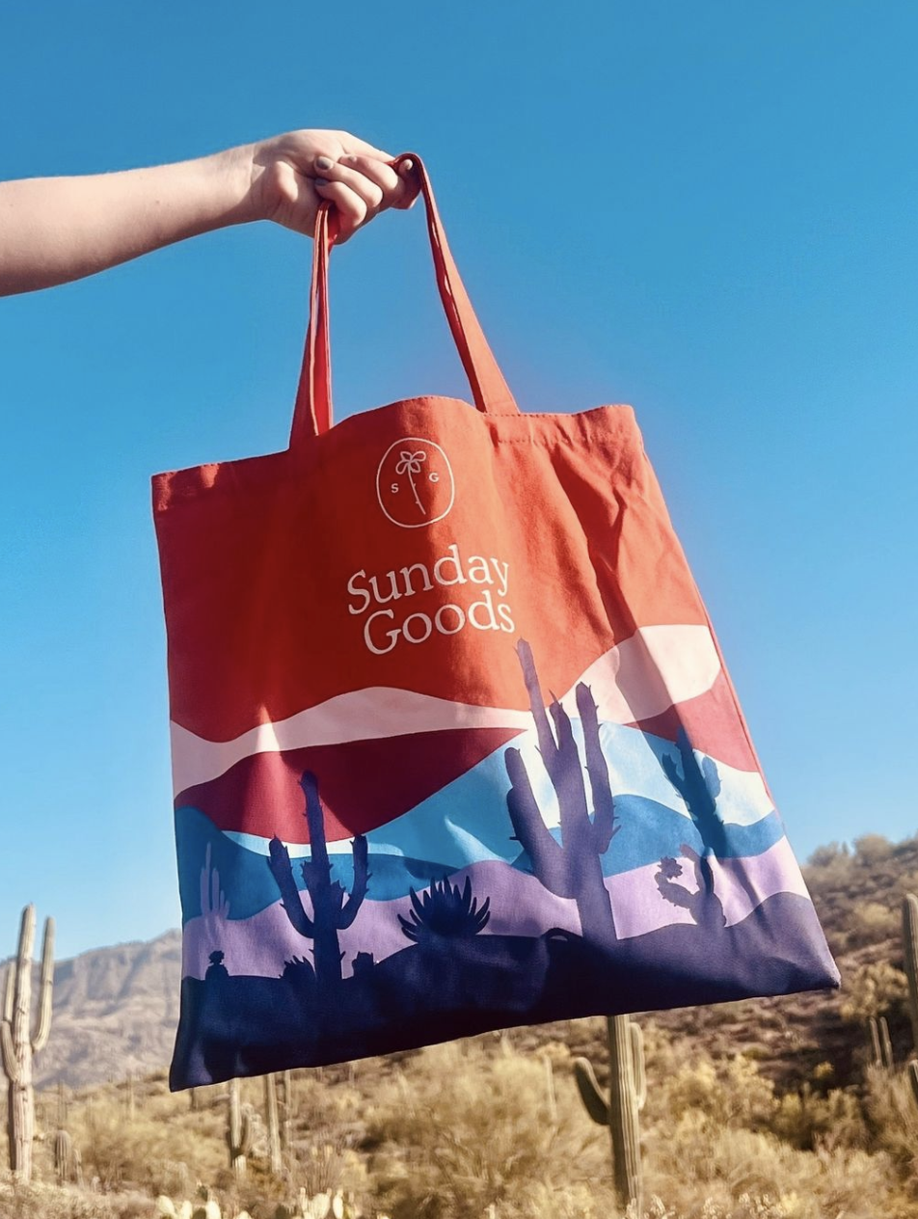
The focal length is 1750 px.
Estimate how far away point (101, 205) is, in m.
0.991
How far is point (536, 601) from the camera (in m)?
1.202
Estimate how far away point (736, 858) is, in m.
1.149
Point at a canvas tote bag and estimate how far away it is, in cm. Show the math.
Pixel: (453, 732)
Edge pixels: (322, 212), (534, 1016)
Size in the image = sqrt((534 - 322)^2 + (1016 - 212)^2) = 831 px
True size ≈ 55.0 cm
Distance = focal length * true size / size in the image = 1750 * 55.0 / 831 = 115.8 cm
